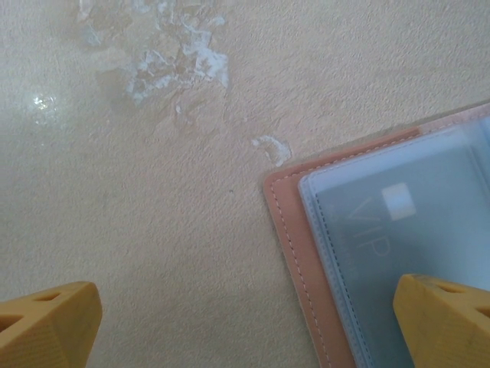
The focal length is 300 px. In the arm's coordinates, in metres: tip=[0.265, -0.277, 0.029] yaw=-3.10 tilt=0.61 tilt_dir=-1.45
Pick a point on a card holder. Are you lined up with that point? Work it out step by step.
Card holder: pixel (339, 349)
Where the gripper would land if lowered straight down: (246, 283)
Gap right in the image ≈ 0.032 m
Gap up in the image ≈ -0.021 m
Image right, in the arm's axes = (cos(yaw), sin(yaw)) = (cos(-3.10), sin(-3.10)) = (-0.999, -0.042)
Image up, in the arm's axes = (-sin(yaw), cos(yaw)) = (0.042, -0.999)
Move = gap right * image right + gap up * image up = 0.032 * (-0.999, -0.042) + (-0.021) * (0.042, -0.999) = (-0.033, 0.020) m
Goal = tip + move = (0.265, -0.277) + (-0.033, 0.020) = (0.232, -0.257) m
Distance to move = sqrt((-0.033)^2 + 0.020^2) = 0.039 m
Lined up (within 0.02 m)? 0.039 >= 0.02, so no
